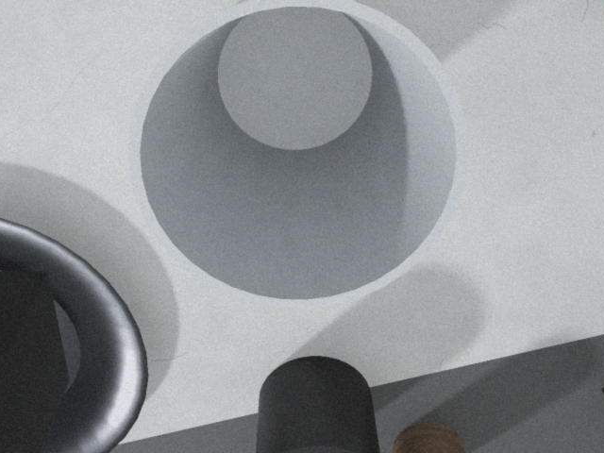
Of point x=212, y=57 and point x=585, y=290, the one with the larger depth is point x=585, y=290.
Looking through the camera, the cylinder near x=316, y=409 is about 288 mm away.
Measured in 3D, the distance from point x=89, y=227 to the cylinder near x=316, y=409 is 115 mm.
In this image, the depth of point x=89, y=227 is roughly 288 mm.
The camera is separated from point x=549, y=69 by 262 mm.
